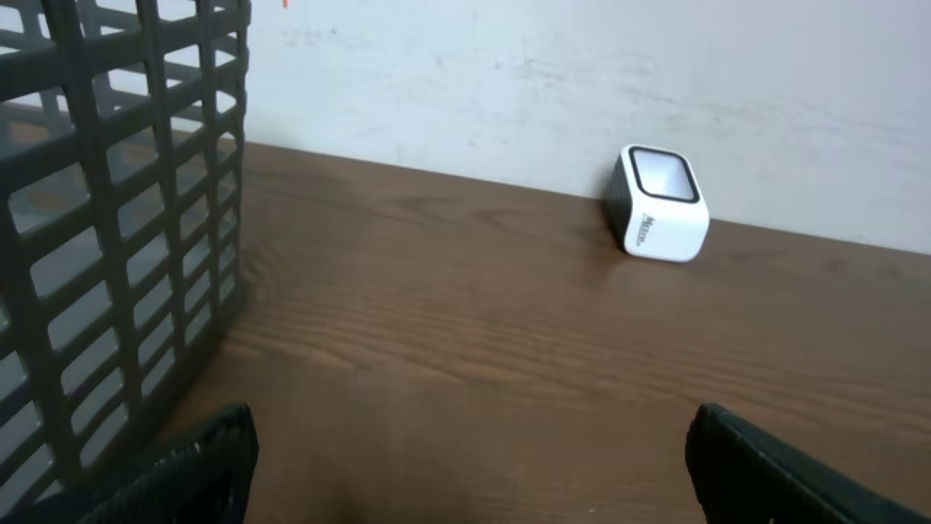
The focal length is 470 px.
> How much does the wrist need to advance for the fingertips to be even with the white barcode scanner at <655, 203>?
About 0.385m
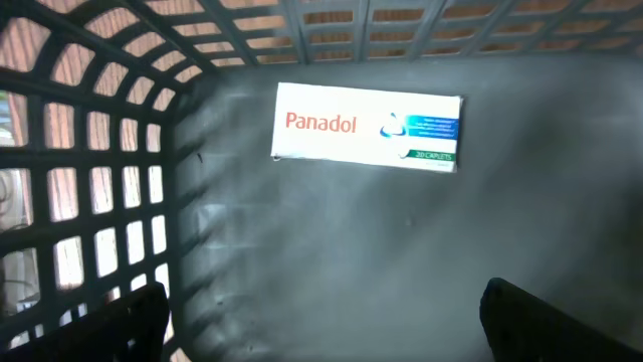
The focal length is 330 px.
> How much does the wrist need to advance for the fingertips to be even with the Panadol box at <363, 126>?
About 0.139m
